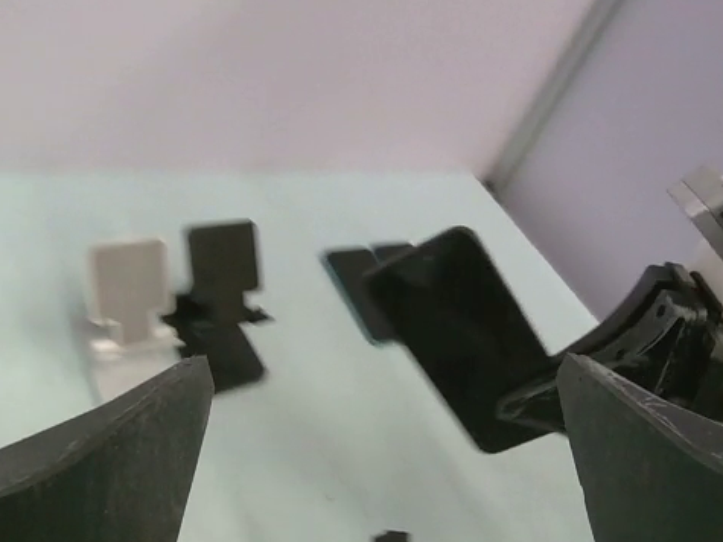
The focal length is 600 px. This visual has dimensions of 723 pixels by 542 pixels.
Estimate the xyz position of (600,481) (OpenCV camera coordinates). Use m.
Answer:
(0.047, 0.042, 0.113)

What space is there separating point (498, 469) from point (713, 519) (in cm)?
56.4

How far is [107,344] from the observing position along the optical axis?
1.615 feet

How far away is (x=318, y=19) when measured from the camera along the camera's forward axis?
0.69 m

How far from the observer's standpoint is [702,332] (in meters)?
0.28

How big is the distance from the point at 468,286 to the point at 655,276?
0.334 feet

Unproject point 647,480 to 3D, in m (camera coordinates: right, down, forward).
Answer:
(0.046, 0.033, 0.091)

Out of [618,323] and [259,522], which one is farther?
[259,522]

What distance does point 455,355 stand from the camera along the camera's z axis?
1.126 feet

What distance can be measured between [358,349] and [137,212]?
29.1 cm

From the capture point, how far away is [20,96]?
1.973ft

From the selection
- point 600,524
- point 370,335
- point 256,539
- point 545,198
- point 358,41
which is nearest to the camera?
point 600,524

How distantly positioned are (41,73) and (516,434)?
554 mm

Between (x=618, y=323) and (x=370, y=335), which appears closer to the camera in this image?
(x=618, y=323)

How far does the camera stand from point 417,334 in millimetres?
341

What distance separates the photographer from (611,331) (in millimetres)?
327

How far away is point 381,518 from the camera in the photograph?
518 mm

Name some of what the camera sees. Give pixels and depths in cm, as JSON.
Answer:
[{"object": "phone", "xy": [455, 326], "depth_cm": 33.7}]
